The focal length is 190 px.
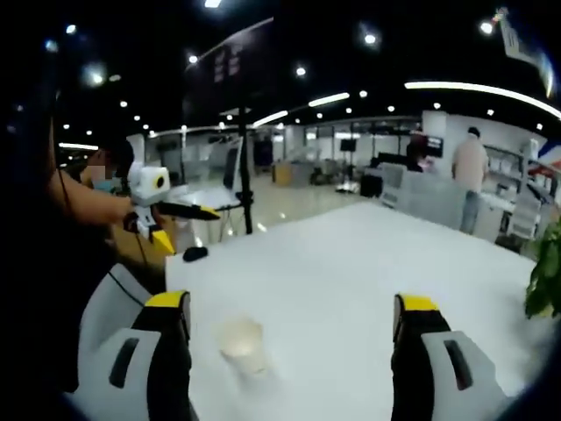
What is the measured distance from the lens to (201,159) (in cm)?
608.7

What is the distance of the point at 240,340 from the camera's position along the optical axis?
0.643 feet

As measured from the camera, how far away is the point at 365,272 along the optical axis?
496 mm

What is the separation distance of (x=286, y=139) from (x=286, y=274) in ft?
19.951

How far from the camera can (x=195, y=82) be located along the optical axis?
2.088 feet

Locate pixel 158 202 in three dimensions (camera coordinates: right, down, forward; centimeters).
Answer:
(-25.3, -2.1, 29.4)

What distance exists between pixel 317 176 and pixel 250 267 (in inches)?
223.97

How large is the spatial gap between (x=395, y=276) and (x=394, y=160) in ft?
15.373

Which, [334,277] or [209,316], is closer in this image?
[209,316]

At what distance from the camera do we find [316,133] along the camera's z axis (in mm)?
5783

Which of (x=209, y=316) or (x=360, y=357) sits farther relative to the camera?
(x=209, y=316)

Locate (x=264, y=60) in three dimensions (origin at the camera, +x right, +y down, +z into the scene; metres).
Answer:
(-0.085, -0.520, 0.468)

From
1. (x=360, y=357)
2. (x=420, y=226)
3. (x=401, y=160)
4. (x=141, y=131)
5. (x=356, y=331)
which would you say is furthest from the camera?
(x=141, y=131)

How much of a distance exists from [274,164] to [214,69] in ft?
17.593

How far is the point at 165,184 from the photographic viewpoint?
0.968 ft

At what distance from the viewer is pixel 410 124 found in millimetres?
4204

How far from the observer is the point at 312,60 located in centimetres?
249.9
